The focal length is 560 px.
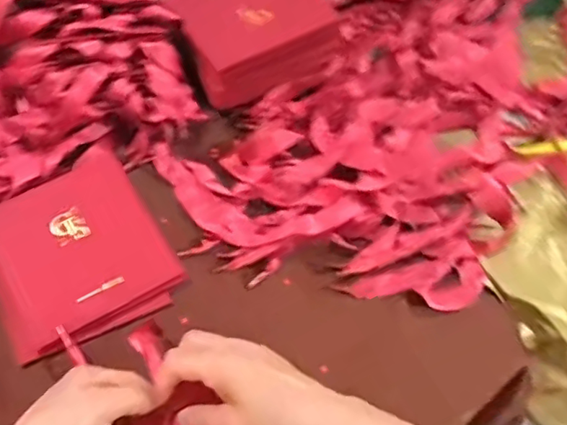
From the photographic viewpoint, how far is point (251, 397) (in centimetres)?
34.3

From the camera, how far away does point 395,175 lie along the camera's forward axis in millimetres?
586

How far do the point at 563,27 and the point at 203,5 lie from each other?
16.13 inches

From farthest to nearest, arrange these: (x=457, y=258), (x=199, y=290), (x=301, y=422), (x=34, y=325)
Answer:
(x=457, y=258)
(x=199, y=290)
(x=34, y=325)
(x=301, y=422)

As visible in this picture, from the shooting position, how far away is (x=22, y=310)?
446 mm

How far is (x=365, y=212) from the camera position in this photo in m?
0.55

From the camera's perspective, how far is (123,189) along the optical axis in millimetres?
503

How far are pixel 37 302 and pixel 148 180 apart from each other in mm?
171

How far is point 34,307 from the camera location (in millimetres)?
442

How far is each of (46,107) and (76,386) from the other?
11.40 inches

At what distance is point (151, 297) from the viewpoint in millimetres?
474

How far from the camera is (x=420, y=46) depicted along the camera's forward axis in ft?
2.20

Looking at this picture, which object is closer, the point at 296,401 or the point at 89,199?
the point at 296,401

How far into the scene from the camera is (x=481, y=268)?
56.7 cm

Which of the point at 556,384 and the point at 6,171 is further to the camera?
the point at 556,384

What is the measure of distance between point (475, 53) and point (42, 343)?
54.0 centimetres

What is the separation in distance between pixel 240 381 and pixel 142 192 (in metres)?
0.26

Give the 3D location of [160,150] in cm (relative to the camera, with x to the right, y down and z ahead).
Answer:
(-12.8, -6.4, 56.4)

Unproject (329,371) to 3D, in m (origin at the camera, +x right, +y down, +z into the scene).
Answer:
(0.034, 0.135, 0.499)

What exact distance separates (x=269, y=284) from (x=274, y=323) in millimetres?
37

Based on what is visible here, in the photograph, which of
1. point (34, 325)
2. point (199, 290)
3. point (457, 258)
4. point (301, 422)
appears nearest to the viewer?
point (301, 422)

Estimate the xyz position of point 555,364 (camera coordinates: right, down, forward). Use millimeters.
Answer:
(231, 135, 569)

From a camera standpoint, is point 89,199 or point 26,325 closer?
point 26,325
